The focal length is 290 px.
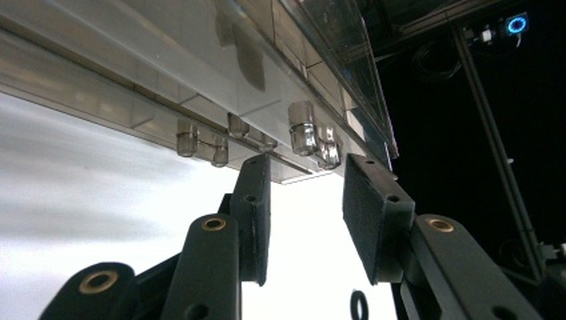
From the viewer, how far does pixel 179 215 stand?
16.5 cm

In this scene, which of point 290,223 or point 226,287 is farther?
point 290,223

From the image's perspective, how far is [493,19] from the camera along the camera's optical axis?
3.797 ft

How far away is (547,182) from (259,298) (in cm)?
117.1

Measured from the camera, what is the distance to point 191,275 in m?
0.055

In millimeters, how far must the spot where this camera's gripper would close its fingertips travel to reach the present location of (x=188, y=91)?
59

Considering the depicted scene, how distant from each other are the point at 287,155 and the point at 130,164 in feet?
0.314

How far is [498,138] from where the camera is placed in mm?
1041

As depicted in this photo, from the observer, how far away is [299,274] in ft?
0.873

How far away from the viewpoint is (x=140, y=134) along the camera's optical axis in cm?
15.0

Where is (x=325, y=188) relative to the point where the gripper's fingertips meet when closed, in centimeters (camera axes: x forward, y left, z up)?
(25.3, -4.3, -2.9)

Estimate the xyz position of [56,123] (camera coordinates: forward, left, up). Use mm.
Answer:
(121, 96, 16)

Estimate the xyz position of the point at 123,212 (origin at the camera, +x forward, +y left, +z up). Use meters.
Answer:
(0.137, 0.076, -0.025)

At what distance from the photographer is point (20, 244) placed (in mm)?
103

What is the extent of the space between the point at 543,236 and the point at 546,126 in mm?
380

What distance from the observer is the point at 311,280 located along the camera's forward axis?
0.283 meters

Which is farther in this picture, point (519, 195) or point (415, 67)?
point (415, 67)

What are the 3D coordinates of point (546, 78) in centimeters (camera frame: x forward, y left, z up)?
(103.2, -94.5, 29.5)

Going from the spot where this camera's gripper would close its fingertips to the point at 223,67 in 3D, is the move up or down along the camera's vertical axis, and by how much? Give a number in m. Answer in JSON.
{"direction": "up", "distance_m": 0.029}

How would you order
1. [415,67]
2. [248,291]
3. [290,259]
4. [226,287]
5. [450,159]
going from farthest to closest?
[415,67], [450,159], [290,259], [248,291], [226,287]

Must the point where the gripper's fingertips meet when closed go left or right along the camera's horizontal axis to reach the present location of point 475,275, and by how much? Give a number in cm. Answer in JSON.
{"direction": "right", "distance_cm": 2.8}

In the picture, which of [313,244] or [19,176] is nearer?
[19,176]

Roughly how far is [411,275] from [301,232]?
0.217 metres

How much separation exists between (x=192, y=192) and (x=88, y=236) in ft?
0.208

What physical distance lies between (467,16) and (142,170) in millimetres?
1418

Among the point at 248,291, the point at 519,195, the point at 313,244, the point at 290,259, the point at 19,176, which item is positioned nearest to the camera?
the point at 19,176

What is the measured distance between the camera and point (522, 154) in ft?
3.318
